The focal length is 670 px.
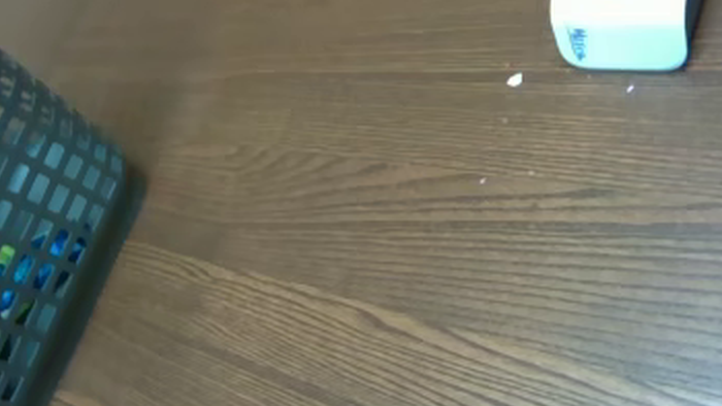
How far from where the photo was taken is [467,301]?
475 mm

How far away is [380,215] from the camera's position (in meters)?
0.551

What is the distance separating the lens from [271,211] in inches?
24.47

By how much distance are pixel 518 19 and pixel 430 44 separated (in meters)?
0.081

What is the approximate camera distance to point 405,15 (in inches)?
25.39

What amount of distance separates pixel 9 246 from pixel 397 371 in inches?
15.05

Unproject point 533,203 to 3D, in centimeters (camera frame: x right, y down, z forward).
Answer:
(12.3, 0.1, 48.3)

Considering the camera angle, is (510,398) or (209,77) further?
(209,77)

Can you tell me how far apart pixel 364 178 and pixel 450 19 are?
0.542 ft

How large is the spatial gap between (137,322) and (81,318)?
0.078 metres

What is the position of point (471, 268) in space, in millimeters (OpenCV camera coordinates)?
(80, 48, 485)

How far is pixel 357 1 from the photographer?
2.272 feet

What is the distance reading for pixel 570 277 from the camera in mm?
444

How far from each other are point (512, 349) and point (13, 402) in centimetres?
49.3

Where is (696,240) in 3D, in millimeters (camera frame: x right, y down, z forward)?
(207, 23, 414)

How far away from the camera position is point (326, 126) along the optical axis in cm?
63.3

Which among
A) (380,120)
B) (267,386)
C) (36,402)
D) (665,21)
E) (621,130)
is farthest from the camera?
(36,402)

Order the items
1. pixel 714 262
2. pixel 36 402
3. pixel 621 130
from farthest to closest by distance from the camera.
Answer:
1. pixel 36 402
2. pixel 621 130
3. pixel 714 262

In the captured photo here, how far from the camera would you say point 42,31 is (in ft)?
3.354

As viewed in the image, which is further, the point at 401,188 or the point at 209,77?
the point at 209,77

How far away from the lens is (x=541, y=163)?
0.495m

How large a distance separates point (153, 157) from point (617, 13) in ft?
1.685
